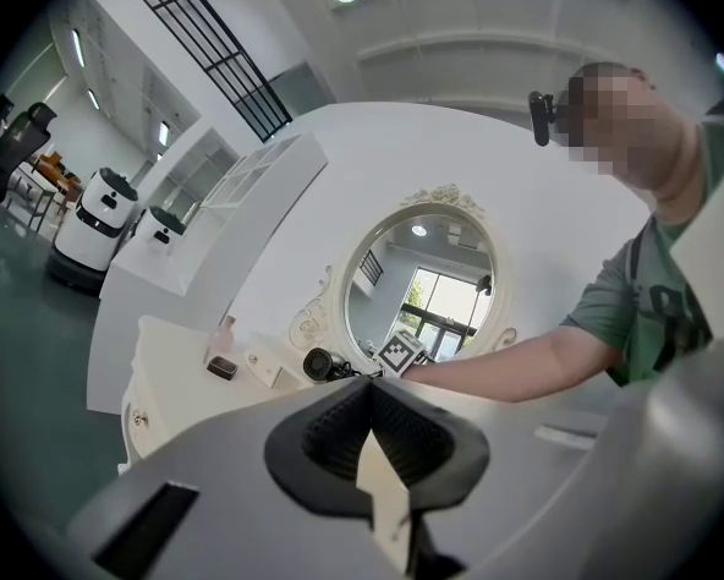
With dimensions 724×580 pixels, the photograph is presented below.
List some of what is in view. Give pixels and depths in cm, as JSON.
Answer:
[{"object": "hair dryer", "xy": [317, 364], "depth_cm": 39.8}]

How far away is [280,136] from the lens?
214.3 centimetres

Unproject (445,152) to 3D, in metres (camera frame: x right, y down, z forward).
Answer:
(0.431, -0.712, 0.768)

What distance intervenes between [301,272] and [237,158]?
287.1cm

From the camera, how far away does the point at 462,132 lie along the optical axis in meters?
0.793

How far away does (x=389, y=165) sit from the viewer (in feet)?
2.834

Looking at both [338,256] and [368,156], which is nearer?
[338,256]

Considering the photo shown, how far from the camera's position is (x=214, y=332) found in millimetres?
486

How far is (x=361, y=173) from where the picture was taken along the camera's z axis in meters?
0.921

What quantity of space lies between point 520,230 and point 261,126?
3.808m

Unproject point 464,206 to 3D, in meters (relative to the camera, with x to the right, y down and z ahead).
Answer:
(0.349, -0.286, 0.549)

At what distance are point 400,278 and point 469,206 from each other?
1.136 feet

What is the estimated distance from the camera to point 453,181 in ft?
2.222

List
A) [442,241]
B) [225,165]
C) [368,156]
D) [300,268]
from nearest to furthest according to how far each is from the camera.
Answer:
1. [442,241]
2. [300,268]
3. [368,156]
4. [225,165]

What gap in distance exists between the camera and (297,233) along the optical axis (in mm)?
898

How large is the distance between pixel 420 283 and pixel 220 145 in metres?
3.497

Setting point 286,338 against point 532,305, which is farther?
point 286,338

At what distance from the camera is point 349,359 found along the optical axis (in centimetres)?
51.8
